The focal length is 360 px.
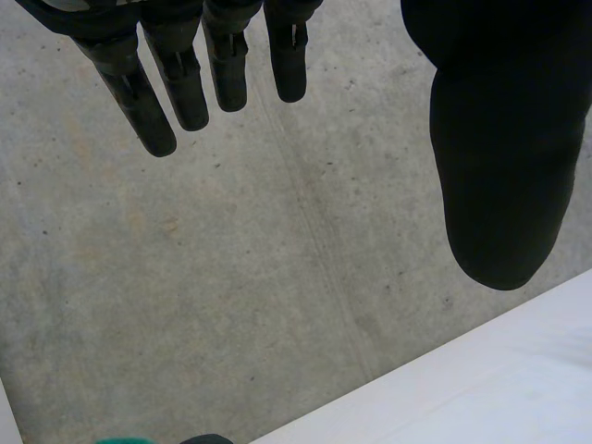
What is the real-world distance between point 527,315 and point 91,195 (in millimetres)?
855

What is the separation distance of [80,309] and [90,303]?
0.054ft

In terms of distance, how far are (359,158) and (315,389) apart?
45.8cm

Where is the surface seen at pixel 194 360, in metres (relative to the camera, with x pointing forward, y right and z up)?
(0.636, -0.180, -0.238)

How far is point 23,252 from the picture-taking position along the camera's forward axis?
596 mm

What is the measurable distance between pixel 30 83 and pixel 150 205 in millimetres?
293

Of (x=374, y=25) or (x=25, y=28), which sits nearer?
(x=25, y=28)

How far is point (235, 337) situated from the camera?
2.148 feet

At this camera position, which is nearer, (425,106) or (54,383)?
(54,383)

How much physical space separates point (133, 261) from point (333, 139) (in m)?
0.44

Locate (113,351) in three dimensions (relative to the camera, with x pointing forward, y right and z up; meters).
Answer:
(0.610, -0.311, -0.215)

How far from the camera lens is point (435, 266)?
0.75m

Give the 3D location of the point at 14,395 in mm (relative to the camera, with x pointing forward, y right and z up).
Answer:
(574, -450, -271)

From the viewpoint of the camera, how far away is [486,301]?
771 millimetres

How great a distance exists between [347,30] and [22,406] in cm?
91.0

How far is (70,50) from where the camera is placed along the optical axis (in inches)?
25.41

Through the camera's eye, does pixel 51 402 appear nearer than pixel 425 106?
Yes

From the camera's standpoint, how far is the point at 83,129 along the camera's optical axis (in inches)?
25.00

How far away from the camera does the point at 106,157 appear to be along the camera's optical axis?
63.9 cm

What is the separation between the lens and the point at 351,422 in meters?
0.58

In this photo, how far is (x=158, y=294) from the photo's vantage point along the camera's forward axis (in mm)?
634
